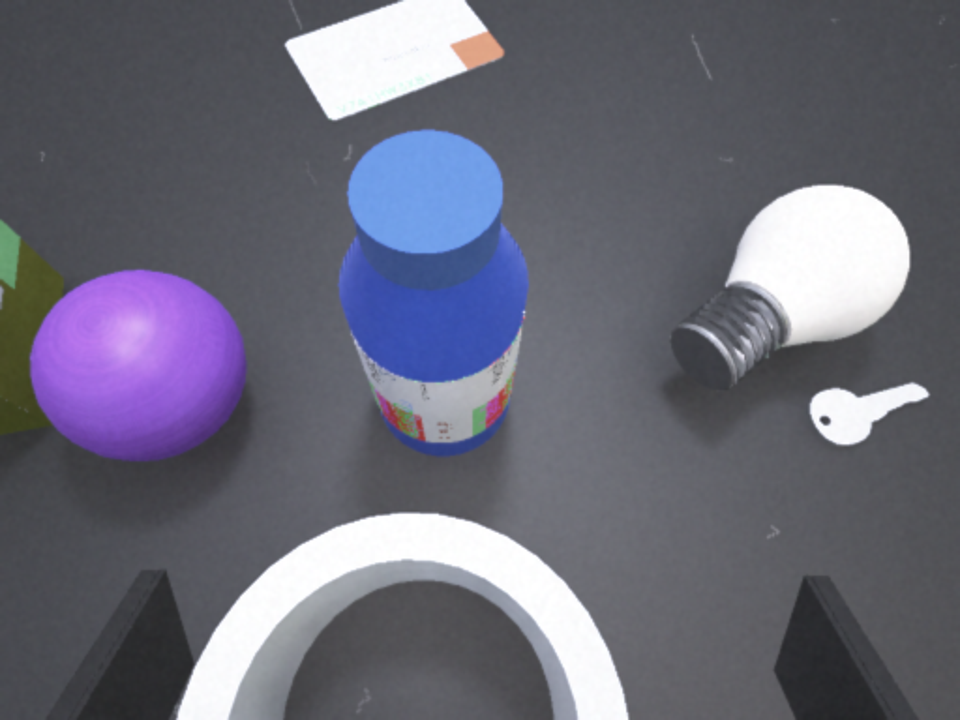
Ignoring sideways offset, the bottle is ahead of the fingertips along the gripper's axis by 4 cm.
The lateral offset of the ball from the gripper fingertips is 9 cm left.
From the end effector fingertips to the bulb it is 14 cm.
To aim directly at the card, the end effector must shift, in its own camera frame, up.
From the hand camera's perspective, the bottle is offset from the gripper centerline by 4 cm up.
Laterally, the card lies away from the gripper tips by 4 cm left.
